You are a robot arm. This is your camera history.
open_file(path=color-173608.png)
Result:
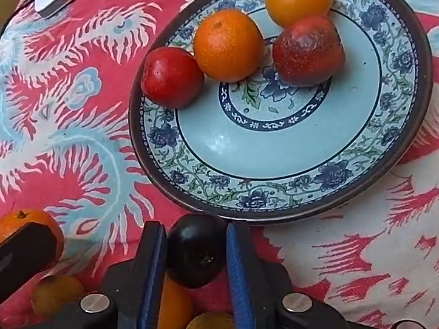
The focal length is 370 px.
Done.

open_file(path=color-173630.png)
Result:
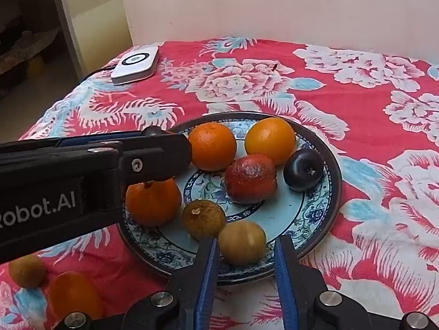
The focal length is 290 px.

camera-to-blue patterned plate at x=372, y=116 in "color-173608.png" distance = 144 mm.
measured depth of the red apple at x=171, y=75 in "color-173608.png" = 175 mm.
